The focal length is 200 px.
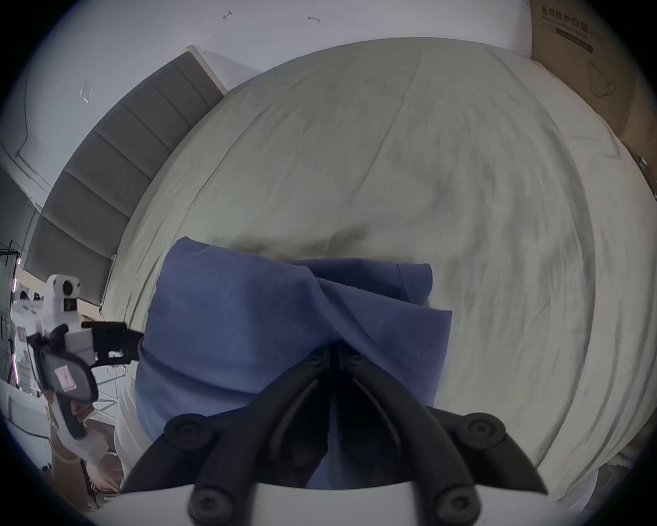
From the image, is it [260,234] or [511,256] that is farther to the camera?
[260,234]

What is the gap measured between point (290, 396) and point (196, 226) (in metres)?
0.26

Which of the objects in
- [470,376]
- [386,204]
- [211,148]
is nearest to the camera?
[470,376]

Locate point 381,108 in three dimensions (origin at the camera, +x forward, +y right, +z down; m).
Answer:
(0.209, 0.067, -0.199)

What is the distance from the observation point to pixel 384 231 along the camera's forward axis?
0.15 metres

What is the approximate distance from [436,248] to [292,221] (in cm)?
12.2

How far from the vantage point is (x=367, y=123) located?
8.00 inches

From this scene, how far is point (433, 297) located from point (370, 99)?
279 millimetres

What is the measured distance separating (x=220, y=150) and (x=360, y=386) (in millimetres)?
419

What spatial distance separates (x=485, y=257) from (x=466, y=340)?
5.7 cm

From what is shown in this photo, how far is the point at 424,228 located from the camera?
137 mm

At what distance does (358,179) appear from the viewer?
6.82 inches

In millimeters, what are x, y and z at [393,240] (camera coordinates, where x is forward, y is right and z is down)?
(141, 47, -16)

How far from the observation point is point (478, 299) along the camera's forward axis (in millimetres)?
106

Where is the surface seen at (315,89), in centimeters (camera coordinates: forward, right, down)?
(30.3, -2.7, -33.7)

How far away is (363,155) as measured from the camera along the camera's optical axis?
183 mm

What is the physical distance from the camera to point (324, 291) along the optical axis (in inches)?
4.36

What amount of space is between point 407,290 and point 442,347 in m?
0.04

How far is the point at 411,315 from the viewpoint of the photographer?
0.10 meters

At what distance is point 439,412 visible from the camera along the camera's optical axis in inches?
2.06

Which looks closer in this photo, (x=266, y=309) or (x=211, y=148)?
(x=266, y=309)

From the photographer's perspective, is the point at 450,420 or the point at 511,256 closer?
the point at 450,420

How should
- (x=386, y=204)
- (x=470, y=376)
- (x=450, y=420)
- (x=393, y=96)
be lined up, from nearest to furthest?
(x=450, y=420) < (x=470, y=376) < (x=386, y=204) < (x=393, y=96)
